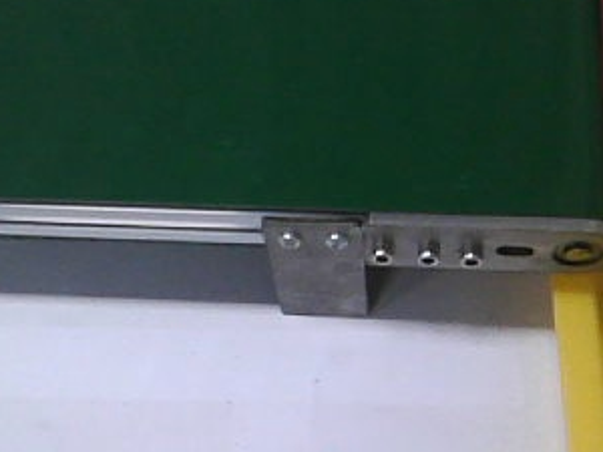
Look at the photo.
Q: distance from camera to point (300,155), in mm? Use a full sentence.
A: From the lens, point (300,155) is about 332 mm away.
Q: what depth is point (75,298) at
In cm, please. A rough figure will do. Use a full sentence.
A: From the lens, point (75,298) is about 39 cm away.
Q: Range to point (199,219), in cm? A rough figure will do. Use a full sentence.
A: Along the camera's viewing axis, point (199,219) is 33 cm out.
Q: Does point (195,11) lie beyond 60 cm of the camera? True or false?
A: False.
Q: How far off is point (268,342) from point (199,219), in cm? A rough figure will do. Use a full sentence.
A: distance from point (199,219) to point (268,342) is roughly 7 cm
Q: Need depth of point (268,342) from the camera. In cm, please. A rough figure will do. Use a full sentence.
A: The range from the camera to point (268,342) is 37 cm.
